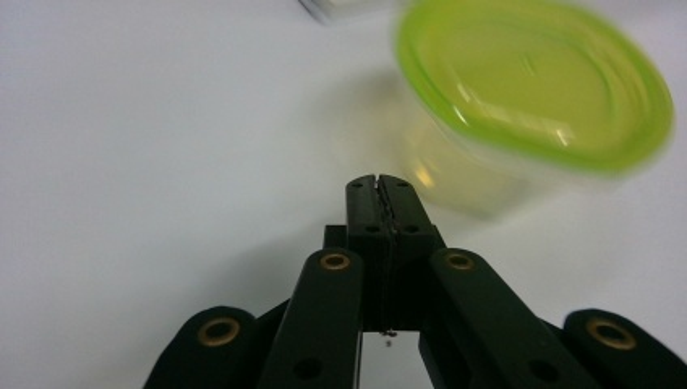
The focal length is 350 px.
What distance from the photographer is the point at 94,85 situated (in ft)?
0.59

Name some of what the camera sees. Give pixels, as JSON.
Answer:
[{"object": "tub", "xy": [519, 98]}]

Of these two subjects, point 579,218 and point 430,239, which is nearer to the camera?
point 430,239

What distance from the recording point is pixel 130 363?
0.391 feet

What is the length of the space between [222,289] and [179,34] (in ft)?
0.52

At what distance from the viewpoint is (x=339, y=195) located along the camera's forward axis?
6.41 inches

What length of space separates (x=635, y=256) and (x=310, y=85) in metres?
0.18

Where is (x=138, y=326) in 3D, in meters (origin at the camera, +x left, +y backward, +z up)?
(0.074, -0.125, -0.047)

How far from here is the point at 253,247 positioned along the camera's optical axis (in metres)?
0.14

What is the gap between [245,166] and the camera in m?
0.17

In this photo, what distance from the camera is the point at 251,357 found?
0.184 ft

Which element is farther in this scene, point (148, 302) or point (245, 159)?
point (245, 159)

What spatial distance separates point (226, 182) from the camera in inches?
6.28

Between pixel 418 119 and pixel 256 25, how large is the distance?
0.12 m

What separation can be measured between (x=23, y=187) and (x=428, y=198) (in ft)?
0.58

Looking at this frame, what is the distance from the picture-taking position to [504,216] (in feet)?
0.55

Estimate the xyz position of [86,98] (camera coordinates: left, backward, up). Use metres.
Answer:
(0.129, -0.175, 0.049)

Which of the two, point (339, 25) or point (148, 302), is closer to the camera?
point (148, 302)
